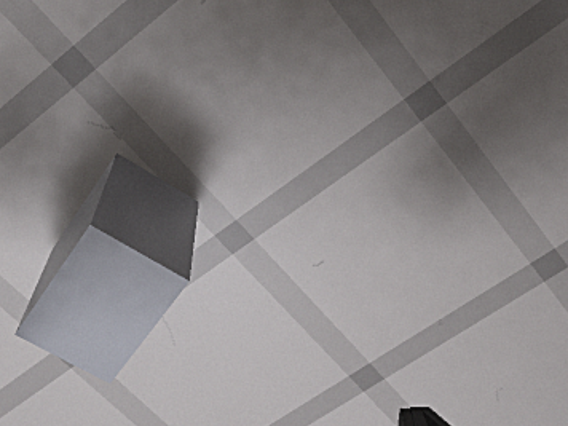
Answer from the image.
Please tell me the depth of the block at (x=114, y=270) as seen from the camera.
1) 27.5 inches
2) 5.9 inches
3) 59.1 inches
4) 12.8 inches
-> 2
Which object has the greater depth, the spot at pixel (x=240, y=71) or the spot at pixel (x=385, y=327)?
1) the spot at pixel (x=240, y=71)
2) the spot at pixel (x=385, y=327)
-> 2
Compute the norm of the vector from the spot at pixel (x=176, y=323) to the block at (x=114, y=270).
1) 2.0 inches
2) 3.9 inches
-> 1
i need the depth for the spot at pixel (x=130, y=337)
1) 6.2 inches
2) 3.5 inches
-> 1
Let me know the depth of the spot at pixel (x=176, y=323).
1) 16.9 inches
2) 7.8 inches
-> 2
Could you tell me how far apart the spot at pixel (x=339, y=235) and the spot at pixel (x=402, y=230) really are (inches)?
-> 0.6 inches
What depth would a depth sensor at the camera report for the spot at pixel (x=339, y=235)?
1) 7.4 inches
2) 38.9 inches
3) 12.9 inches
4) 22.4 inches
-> 1
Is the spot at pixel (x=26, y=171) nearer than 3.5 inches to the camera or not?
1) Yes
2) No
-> 2
